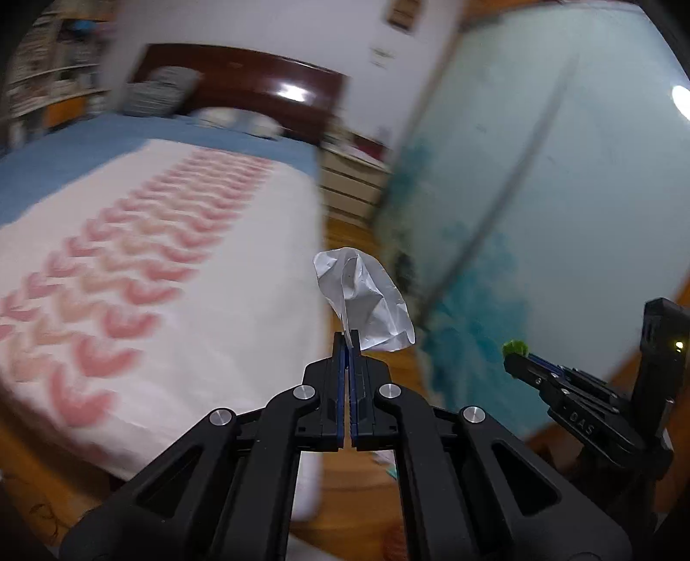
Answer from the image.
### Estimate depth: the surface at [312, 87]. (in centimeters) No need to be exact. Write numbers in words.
One hundred fifty-three centimetres.

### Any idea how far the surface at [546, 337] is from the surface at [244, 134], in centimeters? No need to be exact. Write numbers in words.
One hundred seventy-one centimetres.

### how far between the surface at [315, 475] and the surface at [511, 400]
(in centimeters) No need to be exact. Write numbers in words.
Seventy centimetres.

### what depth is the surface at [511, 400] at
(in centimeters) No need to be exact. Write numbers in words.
Sixty-five centimetres.

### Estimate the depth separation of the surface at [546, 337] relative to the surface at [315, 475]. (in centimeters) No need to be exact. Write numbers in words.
Thirty-five centimetres.

